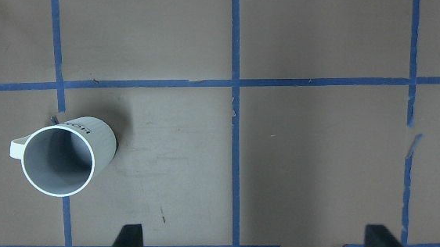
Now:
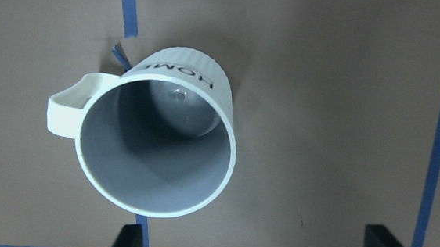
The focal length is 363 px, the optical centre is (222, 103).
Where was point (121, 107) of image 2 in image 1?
[52, 148]
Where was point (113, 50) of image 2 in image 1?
[51, 119]
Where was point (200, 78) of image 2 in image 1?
[83, 128]
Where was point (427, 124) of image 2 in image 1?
[227, 154]
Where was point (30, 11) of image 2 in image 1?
[8, 100]
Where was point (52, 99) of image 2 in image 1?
[12, 141]
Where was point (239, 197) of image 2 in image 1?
[126, 204]
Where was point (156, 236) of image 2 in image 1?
[76, 234]
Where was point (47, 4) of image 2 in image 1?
[17, 96]
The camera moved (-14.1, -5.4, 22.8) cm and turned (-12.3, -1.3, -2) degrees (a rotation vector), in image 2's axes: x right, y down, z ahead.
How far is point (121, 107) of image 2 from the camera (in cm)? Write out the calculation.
Match in image 1: (52, 148)
Lens distortion: small
Corrected for the turn = (52, 148) rotated by (12.3, 1.3, 2) degrees = (62, 64)
Shift in x = 62 − 121 = -59 px
Pixels from centre = 62 − 222 = -160 px
Depth = (focal length × move right − pixels from centre × move ahead) / shift = (363 × (-14.1) − (-160) × 22.8) / (-59) = (-5118.3 − (-3648)) / (-59) = -1470.3 / (-59) = 24.9 cm
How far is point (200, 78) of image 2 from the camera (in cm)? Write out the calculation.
Match in image 1: (83, 128)
Lens distortion: small
Corrected for the turn = (83, 128) rotated by (12.3, 1.3, 2) degrees = (92, 45)
Shift in x = 92 − 200 = -108 px
Pixels from centre = 92 − 222 = -130 px
Depth = (focal length × move right − pixels from centre × move ahead) / shift = (363 × (-14.1) − (-130) × 22.8) / (-108) = (-5118.3 − (-2964)) / (-108) = -2154.3 / (-108) = 19.9 cm
